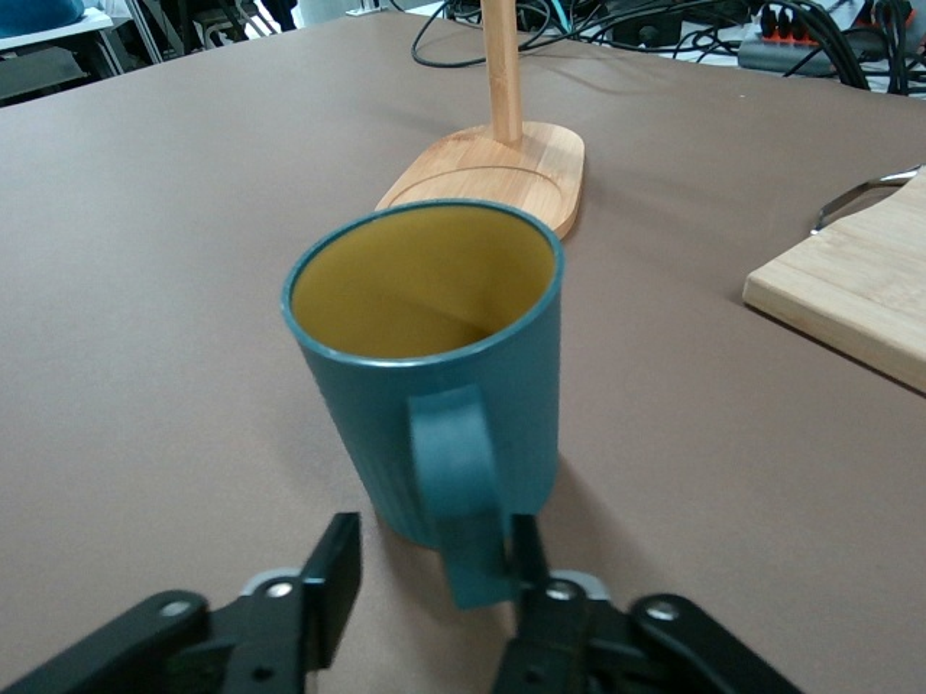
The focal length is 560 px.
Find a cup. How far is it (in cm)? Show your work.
Location: (423, 310)
Edge pixels: (415, 541), (425, 201)
Size in the image = √((425 − 415)² + (541 − 201)²) = 340 px
Actual size ≈ 11.7 cm
Distance from the camera = focal length × actual size / size in the image = 560 × 11.7 / 340 = 19.3 cm
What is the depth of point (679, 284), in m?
0.304
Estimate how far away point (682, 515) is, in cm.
20.1
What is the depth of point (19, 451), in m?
0.266
